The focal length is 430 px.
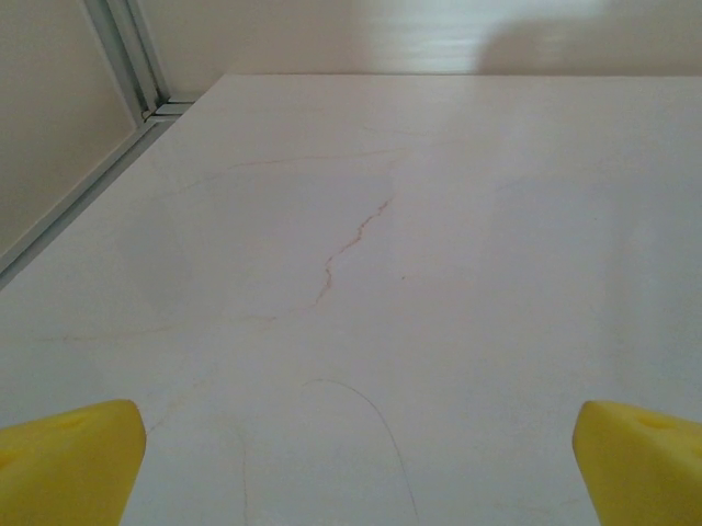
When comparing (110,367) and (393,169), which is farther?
(393,169)

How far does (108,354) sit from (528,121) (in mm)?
339

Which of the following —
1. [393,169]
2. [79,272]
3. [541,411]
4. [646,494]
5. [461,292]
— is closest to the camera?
[646,494]

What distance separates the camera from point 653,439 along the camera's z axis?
72 millimetres

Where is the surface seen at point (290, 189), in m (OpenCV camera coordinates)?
(-0.042, -0.051, 0.299)

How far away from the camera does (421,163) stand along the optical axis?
312 millimetres

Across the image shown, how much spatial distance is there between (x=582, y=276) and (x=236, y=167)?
0.804 feet

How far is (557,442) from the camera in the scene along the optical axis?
0.532ft

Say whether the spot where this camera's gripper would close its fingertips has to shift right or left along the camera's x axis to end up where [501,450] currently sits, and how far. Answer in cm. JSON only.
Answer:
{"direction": "right", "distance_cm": 5.5}

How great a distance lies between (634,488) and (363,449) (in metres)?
0.105

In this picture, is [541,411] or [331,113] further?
[331,113]

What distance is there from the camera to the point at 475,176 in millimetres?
296

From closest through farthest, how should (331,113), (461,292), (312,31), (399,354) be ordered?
1. (399,354)
2. (461,292)
3. (331,113)
4. (312,31)

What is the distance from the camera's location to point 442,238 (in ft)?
0.825

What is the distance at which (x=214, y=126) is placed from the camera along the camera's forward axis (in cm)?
37.9

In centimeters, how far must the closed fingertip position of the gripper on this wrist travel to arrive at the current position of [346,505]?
7.7

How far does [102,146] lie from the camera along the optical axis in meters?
0.426

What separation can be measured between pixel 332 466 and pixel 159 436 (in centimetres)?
7.2

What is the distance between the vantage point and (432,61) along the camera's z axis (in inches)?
16.97

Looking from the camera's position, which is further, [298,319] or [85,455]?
[298,319]

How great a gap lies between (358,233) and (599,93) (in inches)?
11.05

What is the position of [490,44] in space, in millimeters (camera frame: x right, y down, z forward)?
(134, -210, 411)

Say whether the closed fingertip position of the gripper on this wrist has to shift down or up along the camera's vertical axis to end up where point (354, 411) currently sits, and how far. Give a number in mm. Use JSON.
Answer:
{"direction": "down", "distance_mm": 26}

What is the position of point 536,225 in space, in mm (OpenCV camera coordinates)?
(110, -22, 255)

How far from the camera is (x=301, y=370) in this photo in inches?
7.57

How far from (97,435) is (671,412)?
19.6 cm

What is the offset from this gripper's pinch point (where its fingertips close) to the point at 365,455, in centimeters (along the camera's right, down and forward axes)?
(0.4, 3.8, 7.0)
